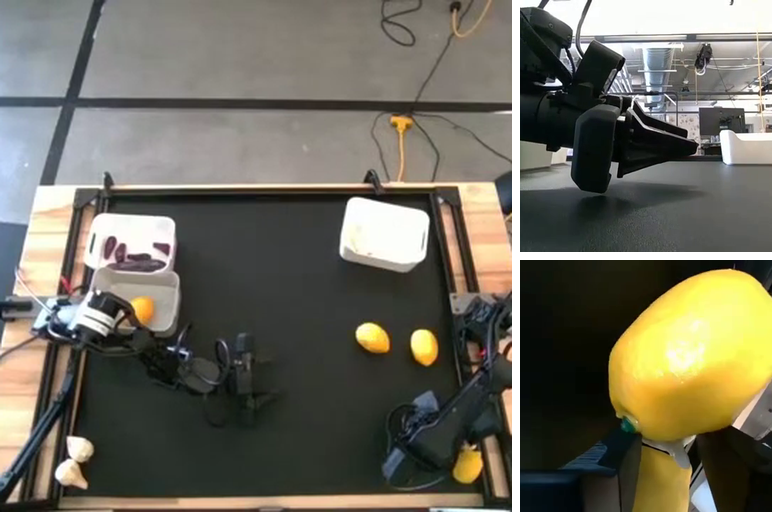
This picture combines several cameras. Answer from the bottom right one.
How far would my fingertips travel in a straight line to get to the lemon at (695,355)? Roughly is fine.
I estimate 2 in.
